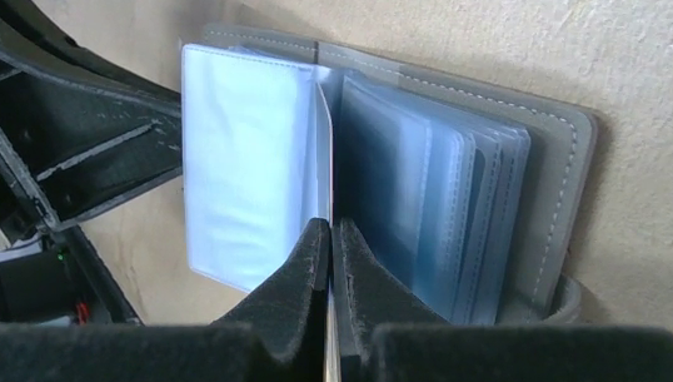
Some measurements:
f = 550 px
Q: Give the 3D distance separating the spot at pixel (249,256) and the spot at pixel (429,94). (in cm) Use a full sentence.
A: distance from the spot at pixel (249,256) to the spot at pixel (429,94) is roughly 9.6 cm
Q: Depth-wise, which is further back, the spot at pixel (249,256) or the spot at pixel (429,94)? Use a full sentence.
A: When the spot at pixel (249,256) and the spot at pixel (429,94) are compared by camera distance, the farther is the spot at pixel (249,256).
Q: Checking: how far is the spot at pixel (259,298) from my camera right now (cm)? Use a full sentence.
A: As far as I can tell, the spot at pixel (259,298) is 9.0 cm from the camera.
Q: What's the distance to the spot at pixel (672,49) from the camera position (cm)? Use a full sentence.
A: The spot at pixel (672,49) appears at a camera distance of 10.7 cm.
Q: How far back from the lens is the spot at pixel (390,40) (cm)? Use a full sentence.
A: As far as I can tell, the spot at pixel (390,40) is 16.4 cm from the camera.
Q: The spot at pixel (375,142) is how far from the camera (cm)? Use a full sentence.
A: The range from the camera to the spot at pixel (375,142) is 15.6 cm.
